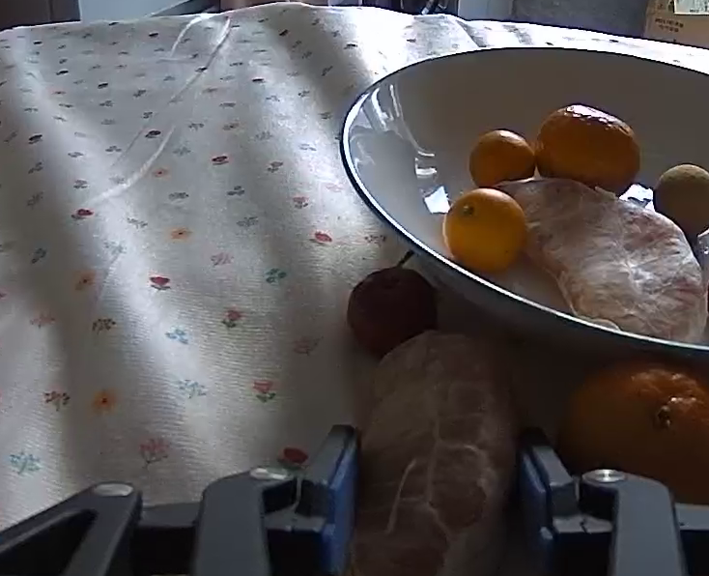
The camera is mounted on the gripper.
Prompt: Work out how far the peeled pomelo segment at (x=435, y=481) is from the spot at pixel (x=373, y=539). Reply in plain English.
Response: Roughly 1.6 cm in a straight line.

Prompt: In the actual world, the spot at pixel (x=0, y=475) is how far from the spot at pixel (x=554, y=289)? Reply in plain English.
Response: Somewhere around 16.2 cm.

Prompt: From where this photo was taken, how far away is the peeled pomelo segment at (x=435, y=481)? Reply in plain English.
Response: Roughly 12.6 cm.

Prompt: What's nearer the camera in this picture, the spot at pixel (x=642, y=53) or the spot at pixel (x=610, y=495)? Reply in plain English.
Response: Pretty sure it's the spot at pixel (x=610, y=495).

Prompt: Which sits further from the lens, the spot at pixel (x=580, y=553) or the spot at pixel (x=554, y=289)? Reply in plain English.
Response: Probably the spot at pixel (x=554, y=289).

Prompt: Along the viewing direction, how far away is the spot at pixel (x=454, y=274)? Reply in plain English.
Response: Close to 16.9 cm.

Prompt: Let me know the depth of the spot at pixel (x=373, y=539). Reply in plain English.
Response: The depth is 12.5 cm.

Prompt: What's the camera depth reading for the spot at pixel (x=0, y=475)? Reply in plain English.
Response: Around 16.1 cm.

